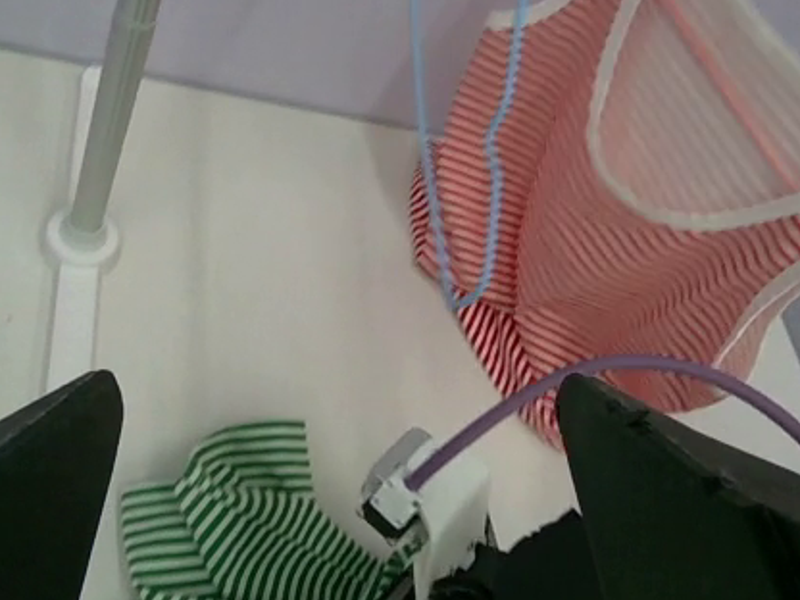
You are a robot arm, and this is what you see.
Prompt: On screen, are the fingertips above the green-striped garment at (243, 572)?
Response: yes

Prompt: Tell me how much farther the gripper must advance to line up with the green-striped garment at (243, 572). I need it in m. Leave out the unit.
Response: 0.104

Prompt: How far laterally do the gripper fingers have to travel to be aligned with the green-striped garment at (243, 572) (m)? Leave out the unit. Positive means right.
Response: -0.074

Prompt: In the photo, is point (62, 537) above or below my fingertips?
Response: below

